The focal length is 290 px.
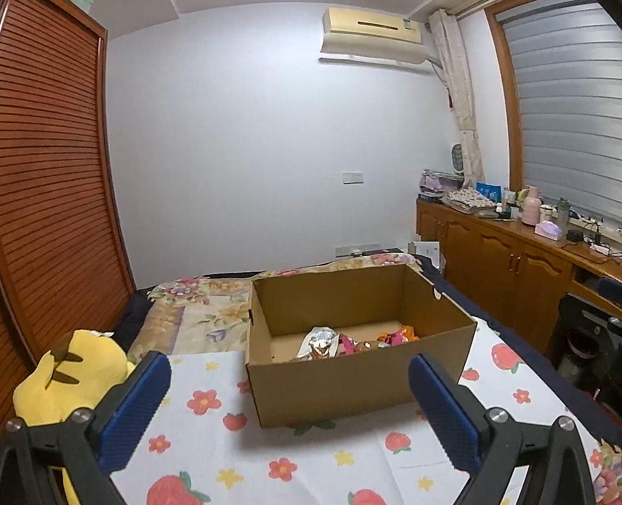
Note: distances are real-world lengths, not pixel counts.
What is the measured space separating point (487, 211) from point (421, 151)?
33.67 inches

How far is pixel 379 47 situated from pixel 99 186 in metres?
2.08

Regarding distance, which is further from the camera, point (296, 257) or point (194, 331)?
point (296, 257)

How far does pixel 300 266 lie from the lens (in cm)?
232.4

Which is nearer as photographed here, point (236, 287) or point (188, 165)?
point (236, 287)

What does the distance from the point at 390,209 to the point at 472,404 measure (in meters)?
2.37

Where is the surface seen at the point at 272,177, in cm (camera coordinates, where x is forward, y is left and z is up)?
(205.5, 28.2, 56.0)

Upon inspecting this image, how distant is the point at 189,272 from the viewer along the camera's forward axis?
214.5 centimetres

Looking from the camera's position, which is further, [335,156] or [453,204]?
[335,156]

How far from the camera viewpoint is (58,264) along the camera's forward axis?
608mm

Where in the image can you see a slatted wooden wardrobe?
(39, 188)

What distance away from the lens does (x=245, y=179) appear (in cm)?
201.8

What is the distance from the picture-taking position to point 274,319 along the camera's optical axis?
52.0 centimetres

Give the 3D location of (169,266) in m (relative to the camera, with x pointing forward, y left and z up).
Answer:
(2.095, 1.139, -0.100)

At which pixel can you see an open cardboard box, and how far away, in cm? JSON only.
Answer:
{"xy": [367, 382], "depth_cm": 31.6}

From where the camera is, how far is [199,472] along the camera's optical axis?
24.6cm

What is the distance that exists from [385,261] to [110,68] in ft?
8.19

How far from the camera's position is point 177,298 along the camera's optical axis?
3.890 ft

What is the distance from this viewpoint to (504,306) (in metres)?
1.38

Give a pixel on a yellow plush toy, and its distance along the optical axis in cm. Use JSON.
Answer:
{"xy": [71, 377], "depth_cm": 43.0}
